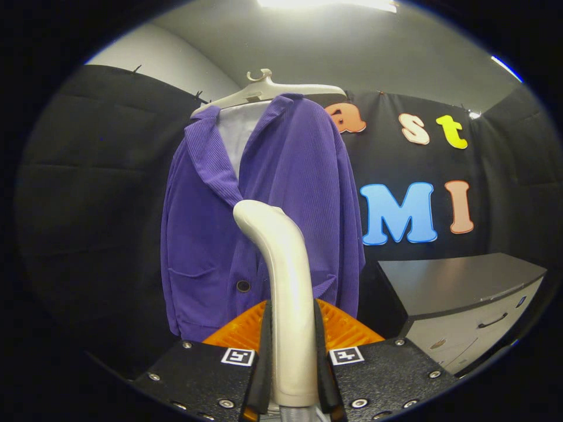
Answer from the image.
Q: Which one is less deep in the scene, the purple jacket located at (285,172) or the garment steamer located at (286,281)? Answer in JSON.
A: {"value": "garment steamer"}
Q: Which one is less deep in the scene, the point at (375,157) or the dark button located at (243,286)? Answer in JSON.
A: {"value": "dark button located at (243,286)"}
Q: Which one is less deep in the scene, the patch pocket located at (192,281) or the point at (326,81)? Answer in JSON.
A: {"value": "patch pocket located at (192,281)"}
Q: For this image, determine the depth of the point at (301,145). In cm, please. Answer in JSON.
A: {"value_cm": 29}
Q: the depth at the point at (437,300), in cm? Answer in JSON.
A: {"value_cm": 21}
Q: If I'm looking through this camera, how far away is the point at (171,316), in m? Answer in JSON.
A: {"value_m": 0.34}
